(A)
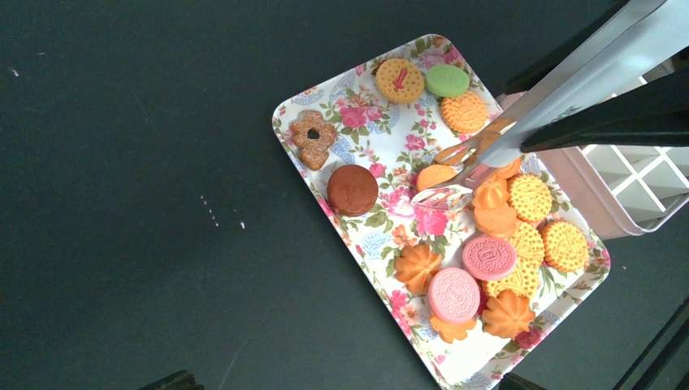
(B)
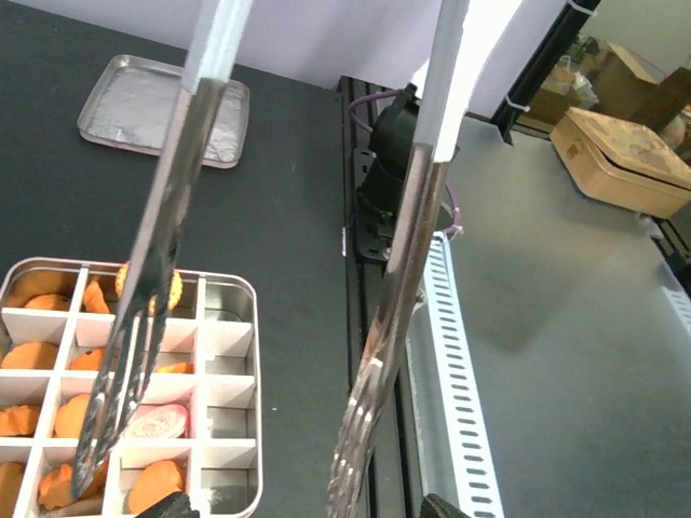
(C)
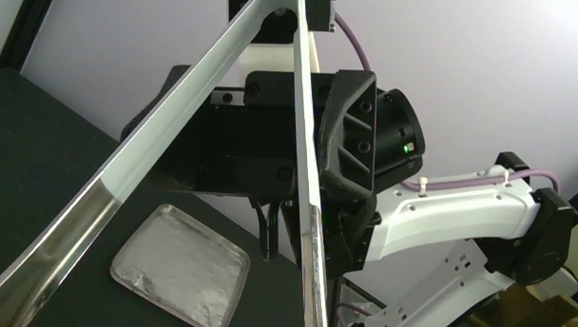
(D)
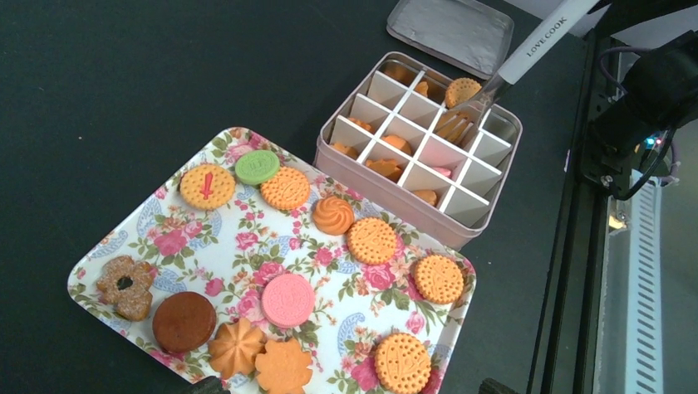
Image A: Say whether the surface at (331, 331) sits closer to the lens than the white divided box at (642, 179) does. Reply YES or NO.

YES

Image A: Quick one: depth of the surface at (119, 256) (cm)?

Its depth is about 27.0 centimeters.

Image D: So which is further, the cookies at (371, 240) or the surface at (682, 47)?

Farther: the surface at (682, 47)

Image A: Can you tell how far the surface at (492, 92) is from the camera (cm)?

I'd estimate 37.9 centimeters.

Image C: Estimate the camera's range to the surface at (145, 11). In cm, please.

It's roughly 75.4 centimeters from the lens.

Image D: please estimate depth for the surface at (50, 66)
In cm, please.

Depth: 38.8 centimeters.

